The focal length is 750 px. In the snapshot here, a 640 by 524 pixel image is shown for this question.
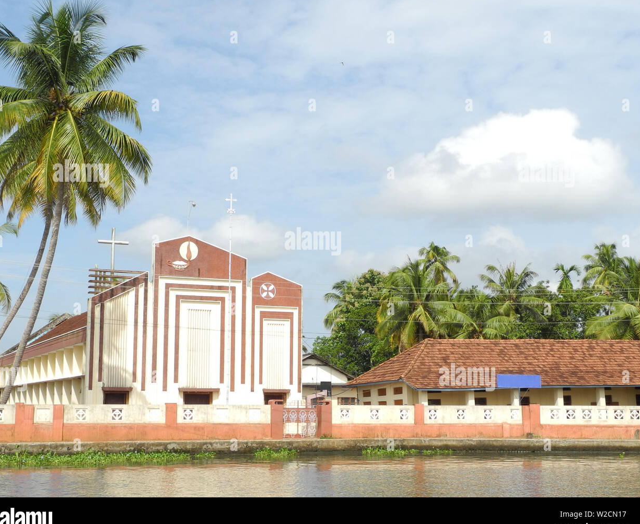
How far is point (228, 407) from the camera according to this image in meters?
24.1

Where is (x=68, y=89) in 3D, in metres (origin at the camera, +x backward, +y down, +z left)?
(-23.21, -5.35, 7.82)

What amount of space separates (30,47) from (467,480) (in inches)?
672

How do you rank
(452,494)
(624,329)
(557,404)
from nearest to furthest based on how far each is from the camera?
(452,494) < (557,404) < (624,329)

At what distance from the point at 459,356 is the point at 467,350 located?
2.21 ft

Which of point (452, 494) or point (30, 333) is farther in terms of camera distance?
point (30, 333)

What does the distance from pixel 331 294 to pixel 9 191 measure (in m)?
35.8

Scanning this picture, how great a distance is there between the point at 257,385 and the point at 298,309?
3.46 m

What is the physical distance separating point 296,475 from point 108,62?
47.3 ft

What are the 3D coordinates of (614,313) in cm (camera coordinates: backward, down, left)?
(-3647, 249, -1431)

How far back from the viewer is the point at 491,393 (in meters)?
29.4

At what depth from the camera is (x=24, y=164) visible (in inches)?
918

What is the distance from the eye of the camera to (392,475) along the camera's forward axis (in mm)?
16380

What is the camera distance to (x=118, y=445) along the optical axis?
72.0ft

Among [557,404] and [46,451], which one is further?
[557,404]

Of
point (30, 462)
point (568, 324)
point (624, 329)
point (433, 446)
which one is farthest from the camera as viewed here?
point (568, 324)

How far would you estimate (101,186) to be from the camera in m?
23.3

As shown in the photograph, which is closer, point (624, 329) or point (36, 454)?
point (36, 454)

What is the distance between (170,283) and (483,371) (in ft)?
41.6

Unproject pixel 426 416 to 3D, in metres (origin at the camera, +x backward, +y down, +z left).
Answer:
(-25.47, 5.25, -3.63)

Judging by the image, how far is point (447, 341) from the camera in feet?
102

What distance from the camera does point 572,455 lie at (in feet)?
78.6

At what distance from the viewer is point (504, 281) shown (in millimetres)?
43785
